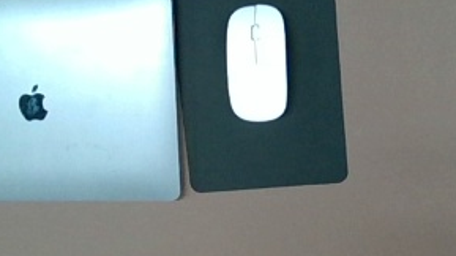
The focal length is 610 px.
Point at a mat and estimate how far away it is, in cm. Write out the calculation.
Pixel: (308, 122)
Edges: (178, 89), (339, 77)
Size in pixels = sqrt((339 - 178)**2 + (89 - 77)**2) = 161 px
True size ~ 16.3 cm
Distance = focal length * true size / size in pixels = 610 * 16.3 / 161 = 61.8 cm
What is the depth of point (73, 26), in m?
0.611
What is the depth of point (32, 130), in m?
0.631
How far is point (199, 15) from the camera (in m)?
0.612
